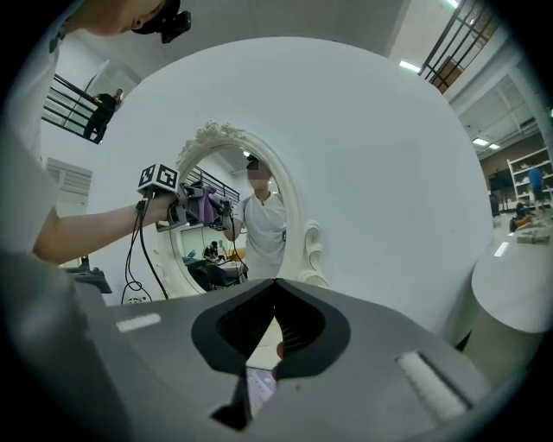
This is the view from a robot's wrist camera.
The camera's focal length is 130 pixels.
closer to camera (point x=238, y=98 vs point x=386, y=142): point x=386, y=142
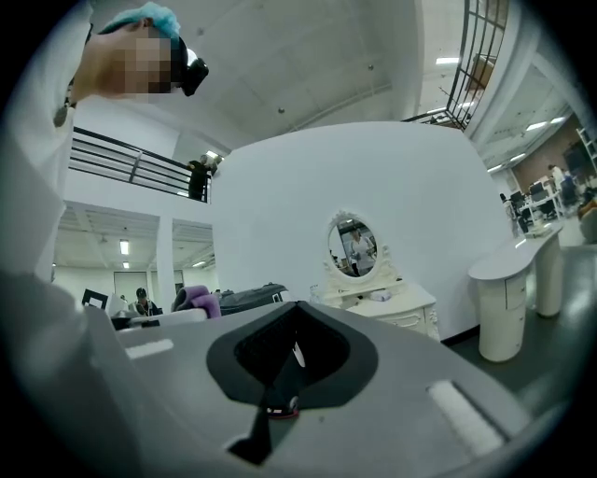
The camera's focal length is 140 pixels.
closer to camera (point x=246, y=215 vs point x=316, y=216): point x=316, y=216
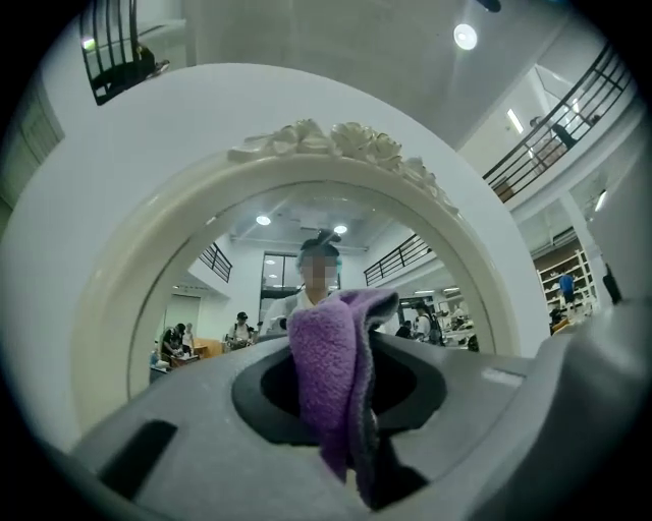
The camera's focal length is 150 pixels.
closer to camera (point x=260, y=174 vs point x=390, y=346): point x=390, y=346
